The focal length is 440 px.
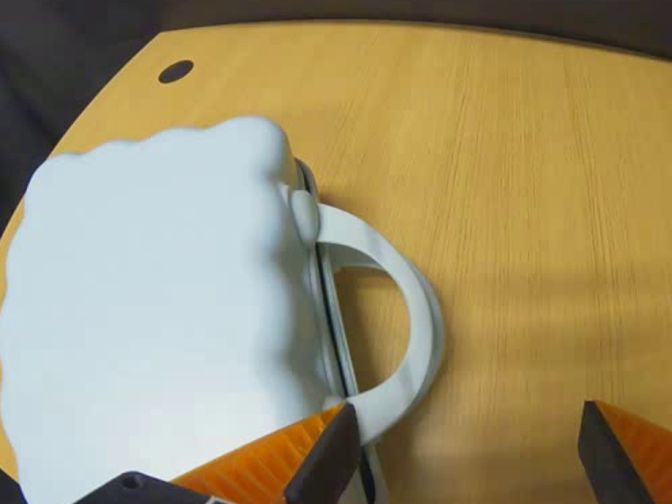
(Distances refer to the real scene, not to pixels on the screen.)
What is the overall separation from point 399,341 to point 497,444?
0.369 feet

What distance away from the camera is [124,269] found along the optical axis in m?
0.243

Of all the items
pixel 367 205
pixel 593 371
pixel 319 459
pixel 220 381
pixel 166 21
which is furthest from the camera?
pixel 166 21

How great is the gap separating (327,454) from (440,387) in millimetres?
187

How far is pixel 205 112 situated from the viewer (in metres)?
0.497

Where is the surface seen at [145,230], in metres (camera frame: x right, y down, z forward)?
(-0.120, -0.013, 0.253)

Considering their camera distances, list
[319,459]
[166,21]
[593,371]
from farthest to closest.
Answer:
1. [166,21]
2. [593,371]
3. [319,459]

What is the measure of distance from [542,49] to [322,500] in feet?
1.939

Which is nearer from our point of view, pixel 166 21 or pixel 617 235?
pixel 617 235

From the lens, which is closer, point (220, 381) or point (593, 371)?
point (220, 381)

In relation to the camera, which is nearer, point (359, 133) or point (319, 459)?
point (319, 459)

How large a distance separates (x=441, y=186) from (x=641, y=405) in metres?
0.276

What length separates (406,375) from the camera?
8.79 inches

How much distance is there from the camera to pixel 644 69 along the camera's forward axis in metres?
0.426

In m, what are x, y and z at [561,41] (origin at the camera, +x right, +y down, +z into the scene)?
(0.287, -0.335, 0.473)

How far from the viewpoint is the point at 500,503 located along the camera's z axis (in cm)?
24.3

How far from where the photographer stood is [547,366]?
285 mm

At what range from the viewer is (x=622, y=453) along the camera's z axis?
0.091 m

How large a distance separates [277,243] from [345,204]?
0.542 ft

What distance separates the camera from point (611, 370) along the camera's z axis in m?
0.270

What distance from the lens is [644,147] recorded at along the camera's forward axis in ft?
1.196

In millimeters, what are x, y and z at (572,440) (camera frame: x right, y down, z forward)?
(158, 160, 253)

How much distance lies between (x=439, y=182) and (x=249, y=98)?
10.67 inches
